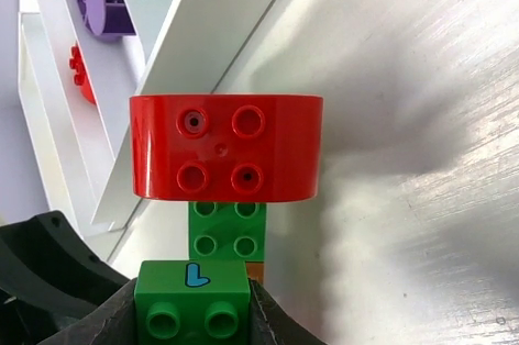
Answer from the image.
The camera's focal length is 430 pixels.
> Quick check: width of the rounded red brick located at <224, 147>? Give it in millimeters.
~32 mm
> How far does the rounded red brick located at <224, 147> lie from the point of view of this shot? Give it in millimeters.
~131 mm
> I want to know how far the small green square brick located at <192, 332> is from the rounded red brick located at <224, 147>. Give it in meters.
~0.056 m
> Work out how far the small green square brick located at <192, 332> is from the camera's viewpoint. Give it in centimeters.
~12.8 cm
